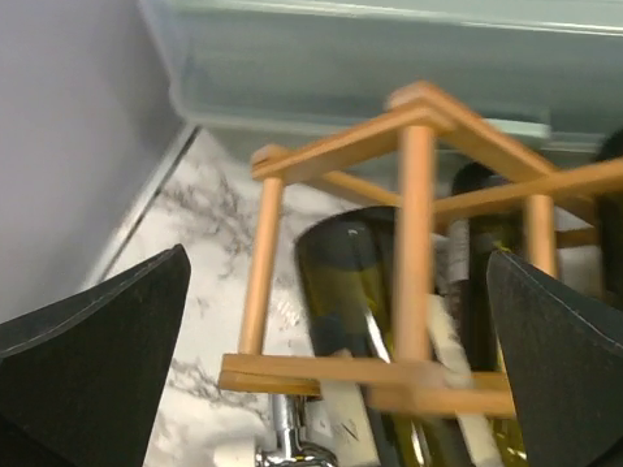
**If air were blown at the slat from the photo's middle outward, which way would the slat be pushed, right or left?**
right

**From the viewpoint of someone looking back toward the camera, is the slat on their right or left?**
left

**If fog creeps into the image from the bottom edge, which of the slat or the bottle at (357, 323) is swallowed first?**
the bottle

